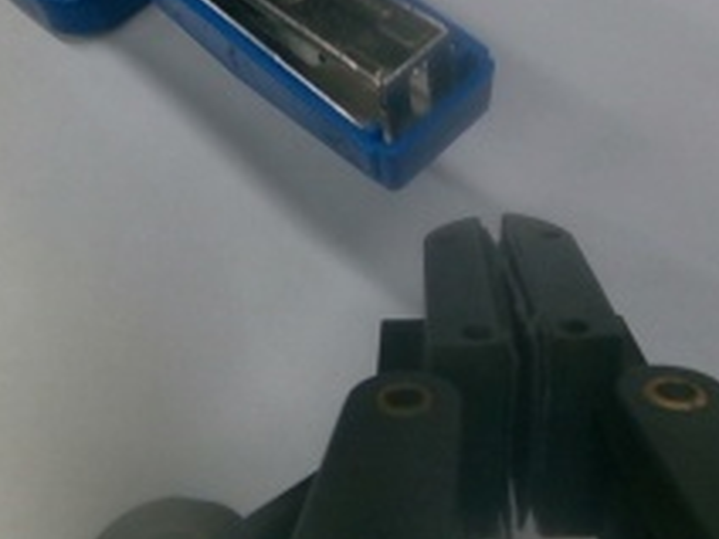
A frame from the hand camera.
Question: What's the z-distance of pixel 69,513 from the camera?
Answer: about 4.7in

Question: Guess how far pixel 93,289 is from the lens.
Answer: about 5.3in

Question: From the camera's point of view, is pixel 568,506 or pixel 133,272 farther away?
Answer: pixel 133,272

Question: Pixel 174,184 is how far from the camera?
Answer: about 5.5in

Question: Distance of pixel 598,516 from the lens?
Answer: about 3.0in

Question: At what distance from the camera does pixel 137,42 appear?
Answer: about 6.1in

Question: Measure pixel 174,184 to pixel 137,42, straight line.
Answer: about 1.4in

